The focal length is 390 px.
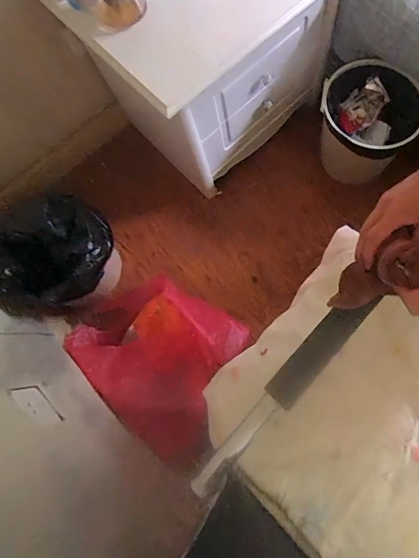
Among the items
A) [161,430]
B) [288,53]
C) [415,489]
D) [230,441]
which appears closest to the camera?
[230,441]

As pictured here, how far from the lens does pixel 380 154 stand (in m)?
0.896

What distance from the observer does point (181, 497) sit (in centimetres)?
93.0

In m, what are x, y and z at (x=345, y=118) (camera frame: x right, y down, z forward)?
(0.380, -0.448, 1.002)

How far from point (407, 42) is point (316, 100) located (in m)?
0.340

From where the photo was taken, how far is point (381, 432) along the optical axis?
565 mm

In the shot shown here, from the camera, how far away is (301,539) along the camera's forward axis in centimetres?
55.5

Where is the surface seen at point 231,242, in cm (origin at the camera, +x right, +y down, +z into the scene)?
(7.3, -11.7, 118.2)

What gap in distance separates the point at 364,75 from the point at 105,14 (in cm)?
61.5

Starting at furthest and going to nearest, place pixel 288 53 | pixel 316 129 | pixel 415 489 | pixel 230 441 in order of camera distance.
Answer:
pixel 316 129
pixel 288 53
pixel 415 489
pixel 230 441

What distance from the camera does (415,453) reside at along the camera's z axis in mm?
548

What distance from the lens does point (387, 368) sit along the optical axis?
58.3 centimetres

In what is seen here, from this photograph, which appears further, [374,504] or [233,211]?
[233,211]

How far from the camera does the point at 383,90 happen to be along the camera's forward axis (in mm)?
874

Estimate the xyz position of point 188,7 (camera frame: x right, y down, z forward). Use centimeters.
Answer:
(-4.0, -52.6, 70.8)

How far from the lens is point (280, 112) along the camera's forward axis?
103.0cm

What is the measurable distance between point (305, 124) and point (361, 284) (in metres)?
0.809

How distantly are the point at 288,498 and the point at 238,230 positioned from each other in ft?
2.483

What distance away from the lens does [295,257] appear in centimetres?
121.3

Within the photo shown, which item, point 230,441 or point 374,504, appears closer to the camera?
point 230,441

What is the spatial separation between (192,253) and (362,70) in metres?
0.675

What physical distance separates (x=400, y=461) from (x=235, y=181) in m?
0.818

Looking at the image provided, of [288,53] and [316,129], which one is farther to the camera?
[316,129]
